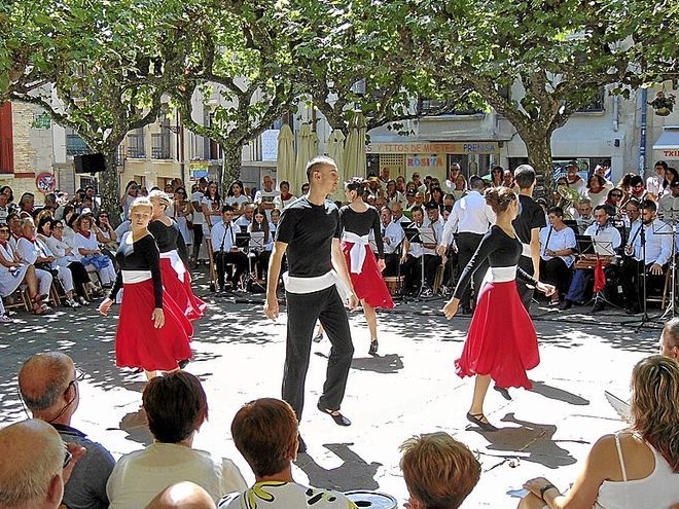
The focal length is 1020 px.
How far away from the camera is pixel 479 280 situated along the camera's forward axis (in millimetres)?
11363

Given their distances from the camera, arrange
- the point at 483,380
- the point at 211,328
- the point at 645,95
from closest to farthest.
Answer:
the point at 483,380
the point at 211,328
the point at 645,95

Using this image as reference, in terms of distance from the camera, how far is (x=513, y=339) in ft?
24.5

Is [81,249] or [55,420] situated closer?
[55,420]

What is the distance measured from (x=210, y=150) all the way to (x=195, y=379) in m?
38.7

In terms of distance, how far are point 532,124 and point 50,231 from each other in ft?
26.5

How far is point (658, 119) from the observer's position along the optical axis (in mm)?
27804

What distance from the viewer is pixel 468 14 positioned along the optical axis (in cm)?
1548

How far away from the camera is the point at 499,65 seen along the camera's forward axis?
15.2 metres

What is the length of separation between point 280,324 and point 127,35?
6.15m

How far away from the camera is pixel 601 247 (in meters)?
13.7

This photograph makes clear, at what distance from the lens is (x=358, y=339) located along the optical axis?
452 inches

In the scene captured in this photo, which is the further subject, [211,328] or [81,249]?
[81,249]

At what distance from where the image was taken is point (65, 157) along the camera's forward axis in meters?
42.7

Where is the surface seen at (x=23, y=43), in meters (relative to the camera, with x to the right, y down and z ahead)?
(-4.65, -3.10, 14.81)

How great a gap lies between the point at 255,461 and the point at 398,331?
8.49 meters

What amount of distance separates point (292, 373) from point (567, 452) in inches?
76.5

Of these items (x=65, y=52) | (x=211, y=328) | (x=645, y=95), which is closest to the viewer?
(x=211, y=328)

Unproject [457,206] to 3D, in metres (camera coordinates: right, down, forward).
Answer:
(1.54, -0.63, 13.39)

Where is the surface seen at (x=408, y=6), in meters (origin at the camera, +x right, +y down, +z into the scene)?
(1.06, -3.78, 15.54)

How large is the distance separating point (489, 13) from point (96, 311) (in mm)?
7376

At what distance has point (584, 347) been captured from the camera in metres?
11.0
